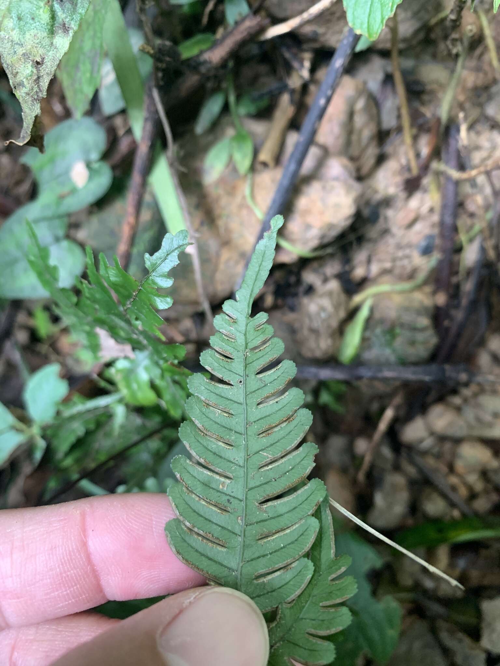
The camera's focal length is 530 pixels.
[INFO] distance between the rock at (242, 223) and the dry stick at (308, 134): 3.3 cm
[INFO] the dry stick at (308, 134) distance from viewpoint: 13.5 cm
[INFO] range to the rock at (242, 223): 15.6 cm
